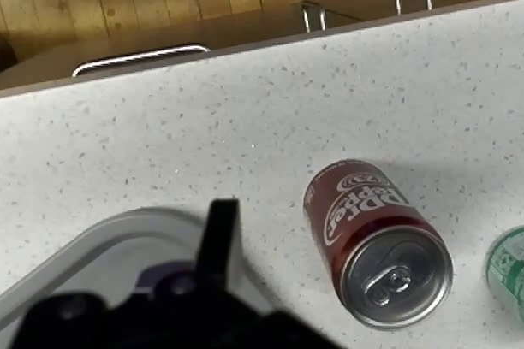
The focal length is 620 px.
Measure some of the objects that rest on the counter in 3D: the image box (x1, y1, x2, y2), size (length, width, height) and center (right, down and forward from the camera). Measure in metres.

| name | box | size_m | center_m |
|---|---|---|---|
| red soda can | [303, 160, 453, 329] | [0.059, 0.053, 0.102] | [0.055, 0.029, 0.338] |

